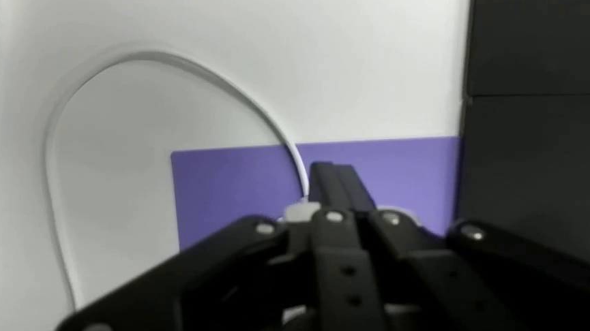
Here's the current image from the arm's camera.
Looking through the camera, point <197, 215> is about eighteen inches away.
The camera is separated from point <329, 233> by five inches.
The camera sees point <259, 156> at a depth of seventeen inches.
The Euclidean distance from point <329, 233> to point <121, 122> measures thirteen inches.
